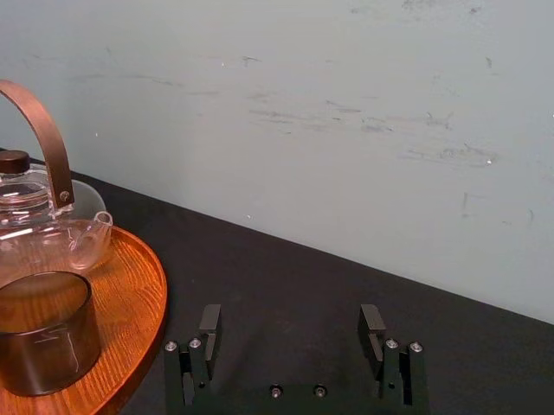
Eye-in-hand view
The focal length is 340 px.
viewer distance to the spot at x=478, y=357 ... 12 in.
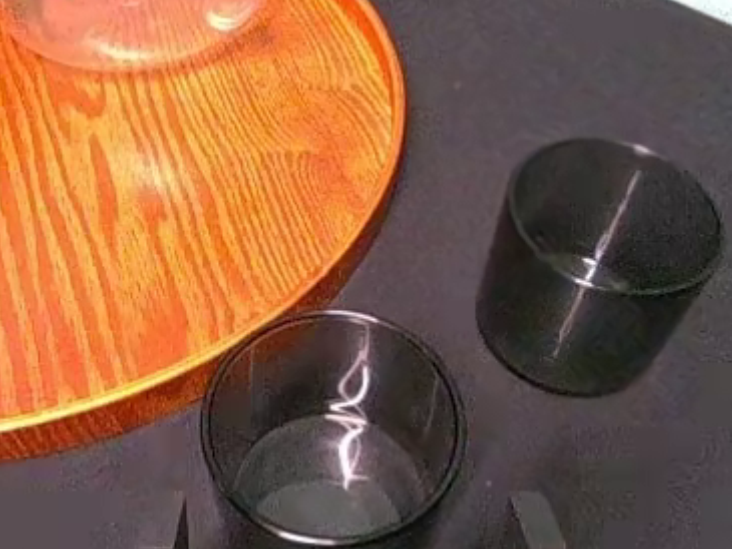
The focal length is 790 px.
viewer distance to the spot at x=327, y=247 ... 12 in.
